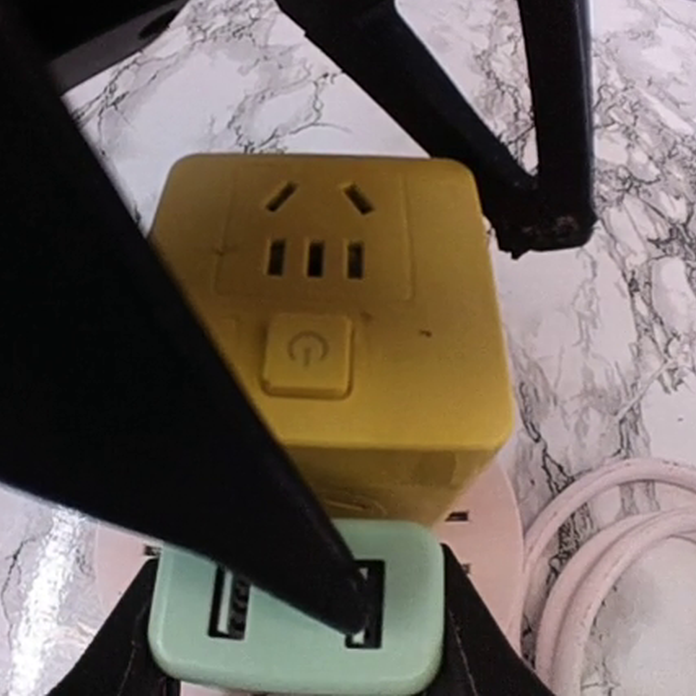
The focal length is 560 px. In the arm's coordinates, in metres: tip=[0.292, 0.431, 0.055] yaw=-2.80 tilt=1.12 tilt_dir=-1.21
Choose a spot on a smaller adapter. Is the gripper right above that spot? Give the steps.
Smaller adapter: pixel (295, 631)
Spot straight below the gripper: (280, 586)
Gap right in the image ≈ 0.003 m
Gap up in the image ≈ -0.010 m
Image right, in the arm's axes = (cos(yaw), sin(yaw)) = (cos(-2.80), sin(-2.80)) = (-0.942, -0.335)
Image up, in the arm's axes = (-sin(yaw), cos(yaw)) = (0.335, -0.942)
Move = gap right · image right + gap up · image up = 0.003 · (-0.942, -0.335) + (-0.010) · (0.335, -0.942) = (-0.006, 0.008) m
Target = tip + move = (0.292, 0.431) + (-0.006, 0.008) = (0.286, 0.439) m
Length of the move = √((-0.006)² + 0.008²) = 0.010 m
Lined up (within 0.02 m)? 0.010 < 0.02, so yes
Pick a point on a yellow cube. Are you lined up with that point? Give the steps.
Yellow cube: pixel (328, 330)
Spot straight below the gripper: (280, 586)
Gap right in the image ≈ 0.009 m
Gap up in the image ≈ 0.029 m
Image right, in the arm's axes = (cos(yaw), sin(yaw)) = (cos(-2.80), sin(-2.80)) = (-0.942, -0.335)
Image up, in the arm's axes = (-sin(yaw), cos(yaw)) = (0.335, -0.942)
Move = gap right · image right + gap up · image up = 0.009 · (-0.942, -0.335) + 0.029 · (0.335, -0.942) = (0.001, -0.030) m
Target = tip + move = (0.292, 0.431) + (0.001, -0.030) = (0.293, 0.401) m
Length of the move = √(0.001² + (-0.030)²) = 0.030 m
Lined up (within 0.02 m)? 0.030 ≥ 0.02, so no
